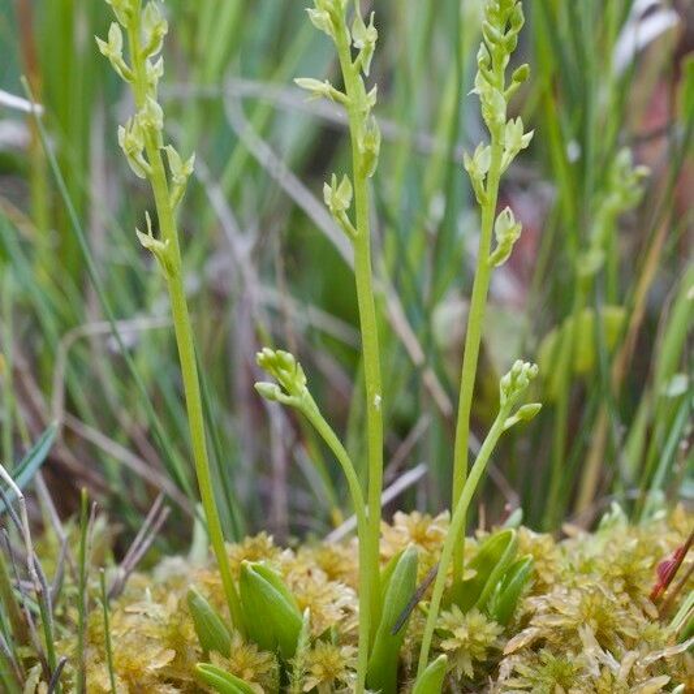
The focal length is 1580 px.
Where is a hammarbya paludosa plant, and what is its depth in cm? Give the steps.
Pixel: (471, 483)
Opposite edges: (417, 673), (524, 363)
Size in pixels = √((524 - 417)² + (673 - 363)²) = 328 px
True size ≈ 4.3 cm
Distance = focal length × true size / size in pixels = 1580 × 4.3 / 328 = 20.7 cm
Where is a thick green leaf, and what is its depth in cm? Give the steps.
Pixel: (270, 610)
Opposite edges: (249, 561), (289, 658)
Size in pixels = √((289 - 249)² + (658 - 561)²) = 105 px
True size ≈ 1.4 cm
Distance = focal length × true size / size in pixels = 1580 × 1.4 / 105 = 21.1 cm
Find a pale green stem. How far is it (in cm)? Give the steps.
Pixel: (367, 314)
Opposite edges: (341, 27), (362, 684)
Size in pixels = √((362 - 341)² + (684 - 27)²) = 657 px
True size ≈ 8.4 cm
Distance = focal length × true size / size in pixels = 1580 × 8.4 / 657 = 20.2 cm
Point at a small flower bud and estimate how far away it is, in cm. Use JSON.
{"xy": [365, 41], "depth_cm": 19.9}
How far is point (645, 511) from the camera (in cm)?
29.0
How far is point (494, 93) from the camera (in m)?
0.201
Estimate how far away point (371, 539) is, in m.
0.211
